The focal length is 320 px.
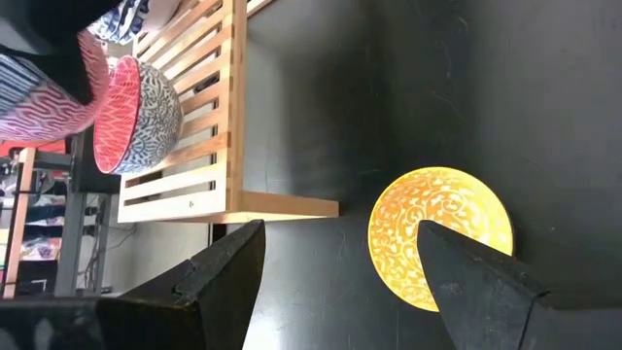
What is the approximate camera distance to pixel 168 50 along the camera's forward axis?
0.39 meters

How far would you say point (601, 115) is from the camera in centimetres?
24.5

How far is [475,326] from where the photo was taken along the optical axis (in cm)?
7.5

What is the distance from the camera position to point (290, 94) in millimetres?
483

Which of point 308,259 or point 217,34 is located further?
point 308,259

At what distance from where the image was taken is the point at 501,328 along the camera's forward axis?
0.216 feet

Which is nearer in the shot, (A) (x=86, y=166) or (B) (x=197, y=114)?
(B) (x=197, y=114)

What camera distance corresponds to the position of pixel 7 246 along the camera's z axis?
7.214 ft

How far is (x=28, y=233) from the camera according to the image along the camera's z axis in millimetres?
2307

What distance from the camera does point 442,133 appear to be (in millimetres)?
324

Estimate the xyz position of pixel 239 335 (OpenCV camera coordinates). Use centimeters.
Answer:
(-2.0, 4.2, 8.3)

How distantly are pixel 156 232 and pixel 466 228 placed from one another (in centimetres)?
282.8

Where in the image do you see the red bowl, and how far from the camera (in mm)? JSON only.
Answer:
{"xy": [136, 107], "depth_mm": 286}

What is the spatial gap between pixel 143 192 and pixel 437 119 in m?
0.35

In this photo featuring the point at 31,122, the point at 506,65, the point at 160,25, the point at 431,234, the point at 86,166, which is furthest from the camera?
the point at 86,166

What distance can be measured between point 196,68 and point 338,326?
13.34 inches

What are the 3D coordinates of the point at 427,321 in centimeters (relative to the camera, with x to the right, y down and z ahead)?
(11.4, 14.3, 31.3)

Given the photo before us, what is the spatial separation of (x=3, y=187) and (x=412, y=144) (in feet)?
9.86
